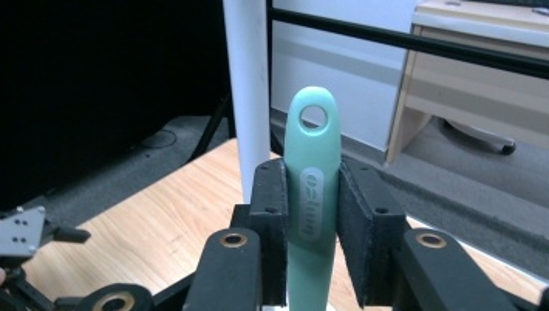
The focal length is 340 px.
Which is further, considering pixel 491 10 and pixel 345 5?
pixel 345 5

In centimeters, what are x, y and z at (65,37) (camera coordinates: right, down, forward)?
(-76.3, -43.0, 125.4)

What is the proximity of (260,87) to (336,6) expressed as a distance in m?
1.47

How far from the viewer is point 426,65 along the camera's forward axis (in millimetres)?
1367

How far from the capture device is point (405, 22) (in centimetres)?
131.6

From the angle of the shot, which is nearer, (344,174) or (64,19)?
(344,174)

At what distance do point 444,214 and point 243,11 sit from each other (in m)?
1.50

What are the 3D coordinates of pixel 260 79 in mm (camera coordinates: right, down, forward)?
(-7, -37, 164)

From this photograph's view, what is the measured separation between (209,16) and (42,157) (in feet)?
3.25

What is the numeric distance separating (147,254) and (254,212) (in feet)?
1.64

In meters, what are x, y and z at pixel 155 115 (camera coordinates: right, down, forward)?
(-0.602, -0.203, 1.724)

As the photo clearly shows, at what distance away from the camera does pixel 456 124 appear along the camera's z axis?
1.86 meters

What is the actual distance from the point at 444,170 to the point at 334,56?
0.78m

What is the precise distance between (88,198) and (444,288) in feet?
5.65

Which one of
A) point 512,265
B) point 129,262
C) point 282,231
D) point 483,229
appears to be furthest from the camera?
point 483,229

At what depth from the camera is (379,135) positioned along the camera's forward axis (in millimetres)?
1634

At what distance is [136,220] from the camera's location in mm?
574

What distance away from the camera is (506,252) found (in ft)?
4.07

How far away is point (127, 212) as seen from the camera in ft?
1.94

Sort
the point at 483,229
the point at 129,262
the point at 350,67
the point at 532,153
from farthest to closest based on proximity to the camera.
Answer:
the point at 532,153
the point at 350,67
the point at 483,229
the point at 129,262

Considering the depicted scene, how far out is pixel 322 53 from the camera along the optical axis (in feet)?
5.30

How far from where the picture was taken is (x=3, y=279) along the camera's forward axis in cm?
34.2

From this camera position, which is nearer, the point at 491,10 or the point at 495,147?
the point at 491,10
